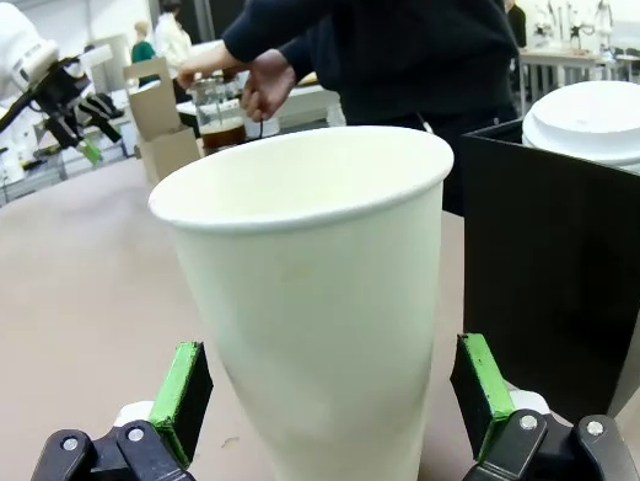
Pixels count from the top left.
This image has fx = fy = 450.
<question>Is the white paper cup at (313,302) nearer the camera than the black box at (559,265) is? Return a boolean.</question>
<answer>true</answer>
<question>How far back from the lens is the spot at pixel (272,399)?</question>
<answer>118 mm</answer>
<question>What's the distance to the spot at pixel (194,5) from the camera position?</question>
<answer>5762 mm</answer>
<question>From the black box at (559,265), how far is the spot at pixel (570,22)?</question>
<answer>5887 mm</answer>
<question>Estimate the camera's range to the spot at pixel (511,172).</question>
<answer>199 mm</answer>
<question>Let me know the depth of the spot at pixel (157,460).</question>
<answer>82 mm</answer>
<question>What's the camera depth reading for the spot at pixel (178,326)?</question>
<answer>356 mm</answer>
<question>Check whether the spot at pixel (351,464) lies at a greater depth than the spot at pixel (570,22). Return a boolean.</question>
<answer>false</answer>
